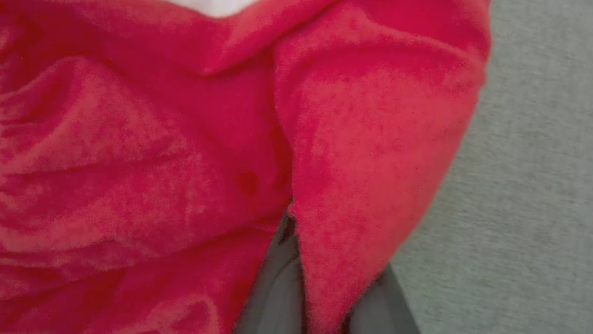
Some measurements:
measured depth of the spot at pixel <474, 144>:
5.6 in
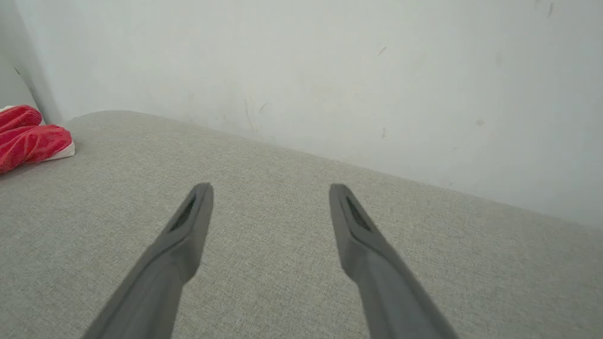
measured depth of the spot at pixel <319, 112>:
20.5 in
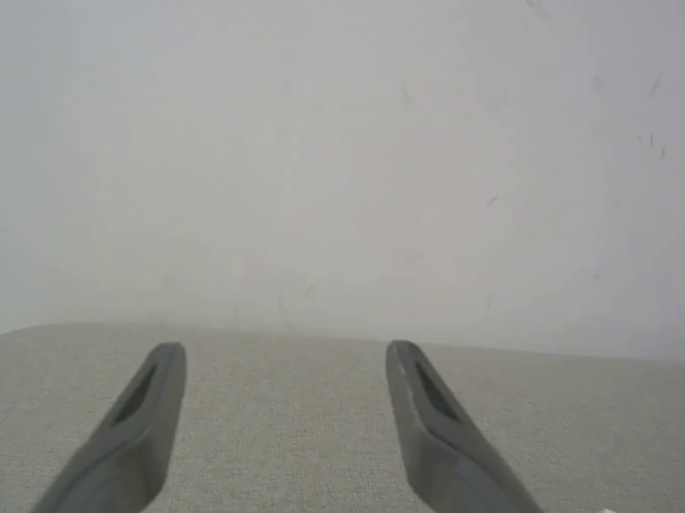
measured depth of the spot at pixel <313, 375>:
15.6 in
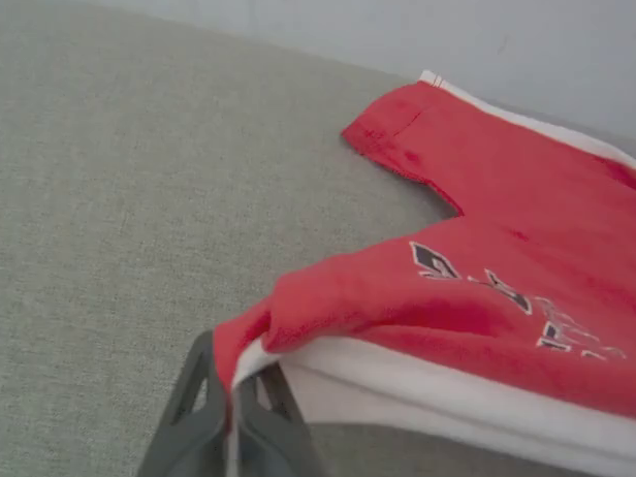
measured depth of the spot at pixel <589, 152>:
14.6 in
